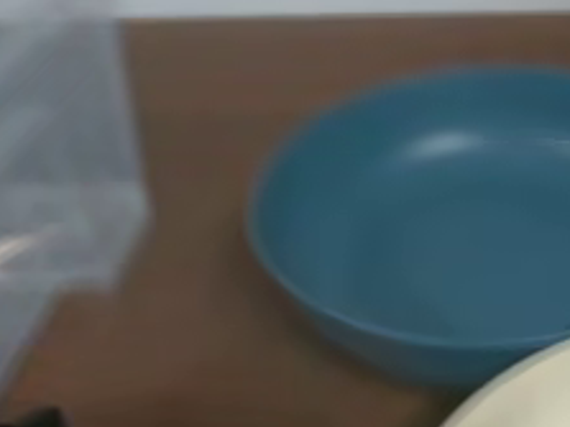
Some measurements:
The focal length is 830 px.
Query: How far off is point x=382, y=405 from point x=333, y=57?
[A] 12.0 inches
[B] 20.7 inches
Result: A
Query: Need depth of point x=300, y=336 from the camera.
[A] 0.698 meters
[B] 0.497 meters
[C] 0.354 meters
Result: C
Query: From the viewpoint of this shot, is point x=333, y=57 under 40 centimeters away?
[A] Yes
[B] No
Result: B
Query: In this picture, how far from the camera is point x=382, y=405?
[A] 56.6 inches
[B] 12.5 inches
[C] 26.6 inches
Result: B
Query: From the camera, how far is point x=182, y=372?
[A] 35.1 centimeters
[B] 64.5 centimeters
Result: A
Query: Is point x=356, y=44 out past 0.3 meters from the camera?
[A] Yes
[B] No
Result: A
